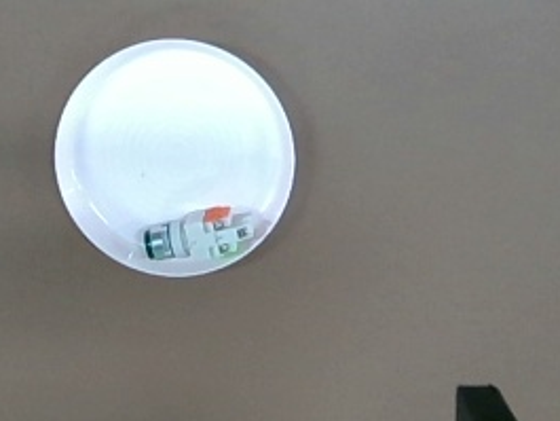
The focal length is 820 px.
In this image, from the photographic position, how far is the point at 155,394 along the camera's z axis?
692mm

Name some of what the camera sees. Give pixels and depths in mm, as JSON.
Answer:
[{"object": "pink plate", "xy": [172, 155], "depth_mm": 636}]

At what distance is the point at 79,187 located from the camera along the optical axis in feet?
2.09

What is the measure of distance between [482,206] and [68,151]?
325 millimetres

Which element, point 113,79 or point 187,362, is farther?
point 187,362

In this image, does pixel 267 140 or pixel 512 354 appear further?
pixel 512 354

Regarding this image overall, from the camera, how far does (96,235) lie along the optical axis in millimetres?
641

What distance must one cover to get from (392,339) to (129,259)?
0.22m

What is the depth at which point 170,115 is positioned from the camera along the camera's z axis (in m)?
0.63

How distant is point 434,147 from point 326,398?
0.22m

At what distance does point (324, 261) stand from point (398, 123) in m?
0.12

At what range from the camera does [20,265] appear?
0.67m

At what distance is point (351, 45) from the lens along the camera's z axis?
2.036 ft

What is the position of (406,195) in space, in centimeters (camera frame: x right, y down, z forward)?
(9.9, -1.3, 64.8)

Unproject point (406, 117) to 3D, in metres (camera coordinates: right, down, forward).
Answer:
(0.098, -0.073, 0.633)

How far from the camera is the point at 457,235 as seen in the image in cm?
65.5

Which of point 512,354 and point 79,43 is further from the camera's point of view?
point 512,354

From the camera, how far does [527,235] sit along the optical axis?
0.65 m
